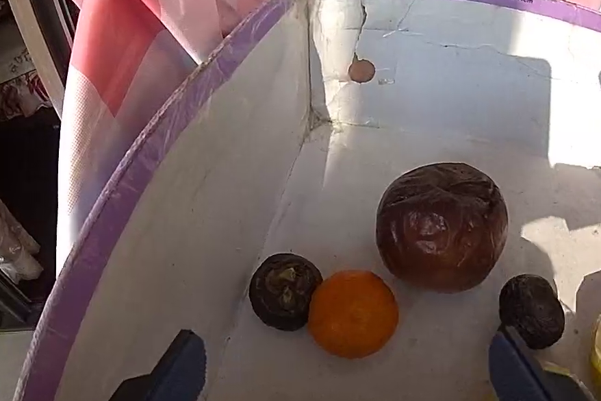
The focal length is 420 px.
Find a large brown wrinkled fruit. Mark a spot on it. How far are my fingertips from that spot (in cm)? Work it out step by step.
Where the fingertips would meet: pixel (347, 336), depth ≈ 13.1 cm
Large brown wrinkled fruit: pixel (439, 215), depth ≈ 18.8 cm
Forward = object depth − fingertip depth = 18.8 − 13.1 = 5.7 cm
Right of the fingertips ≈ 4.1 cm
Down from the fingertips ≈ -3.9 cm
Straight-line distance = √(forward² + right² + down²) = √(5.7² + 4.1² + (-3.9)²) = 8.0 cm
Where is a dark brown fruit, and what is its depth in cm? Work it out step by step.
Pixel: (283, 283)
Edges: (269, 326), (295, 255)
Apparent span = √((295 − 269)² + (326 − 255)²) = 76 px
Real span ≈ 3.9 cm
Depth = focal length × real span / apparent span = 420 × 3.9 / 76 = 21.6 cm
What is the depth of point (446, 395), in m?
0.19
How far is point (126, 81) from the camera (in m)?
0.14
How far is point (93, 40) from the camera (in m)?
0.12
